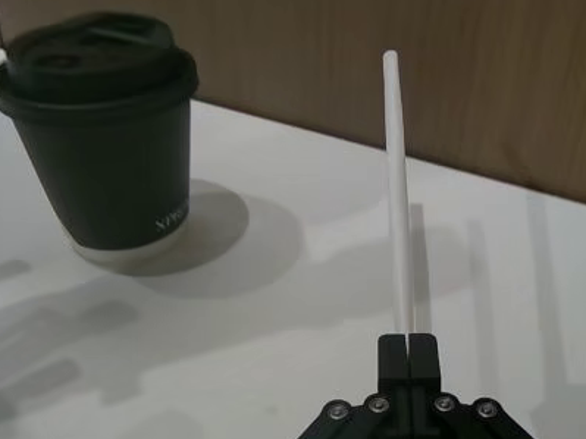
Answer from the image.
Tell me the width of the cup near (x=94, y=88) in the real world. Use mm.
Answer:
82 mm.
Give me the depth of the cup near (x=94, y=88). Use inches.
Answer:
9.3 in.
